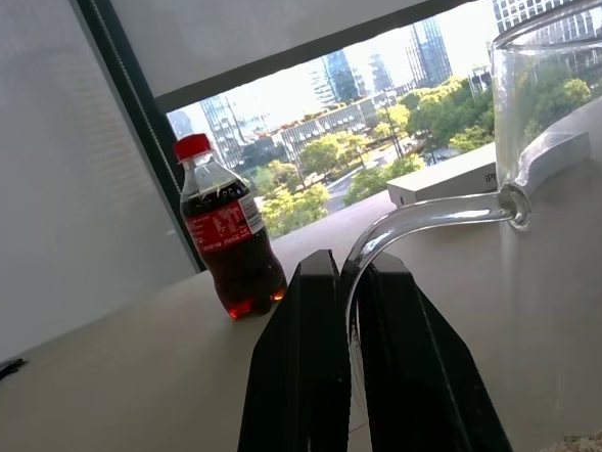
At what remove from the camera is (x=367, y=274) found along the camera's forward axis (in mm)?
81

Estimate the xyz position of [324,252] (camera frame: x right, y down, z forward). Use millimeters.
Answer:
(5, 6, 90)

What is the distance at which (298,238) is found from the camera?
642mm

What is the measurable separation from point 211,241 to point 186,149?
7.9 centimetres

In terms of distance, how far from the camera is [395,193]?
1.612 ft

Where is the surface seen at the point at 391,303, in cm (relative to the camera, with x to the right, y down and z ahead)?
(1.6, 1.4, 7.2)

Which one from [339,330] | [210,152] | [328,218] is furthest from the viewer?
[328,218]

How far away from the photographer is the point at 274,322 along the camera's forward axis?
0.07 metres

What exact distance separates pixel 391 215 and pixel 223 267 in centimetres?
27.4

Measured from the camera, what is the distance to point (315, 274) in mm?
78

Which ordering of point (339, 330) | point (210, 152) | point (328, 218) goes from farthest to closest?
point (328, 218) → point (210, 152) → point (339, 330)

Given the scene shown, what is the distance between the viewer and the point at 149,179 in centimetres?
72.7

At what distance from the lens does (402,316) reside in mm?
69

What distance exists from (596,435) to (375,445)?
98 mm

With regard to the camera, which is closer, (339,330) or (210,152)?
(339,330)

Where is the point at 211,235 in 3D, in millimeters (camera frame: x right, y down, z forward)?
(-74, 8, 333)

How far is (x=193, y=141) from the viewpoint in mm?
336

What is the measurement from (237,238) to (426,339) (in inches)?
11.15

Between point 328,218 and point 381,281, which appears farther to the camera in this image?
point 328,218

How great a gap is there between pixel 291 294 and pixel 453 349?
0.03 metres

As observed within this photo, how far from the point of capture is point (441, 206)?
0.09 m

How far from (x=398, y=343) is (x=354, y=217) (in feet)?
1.86
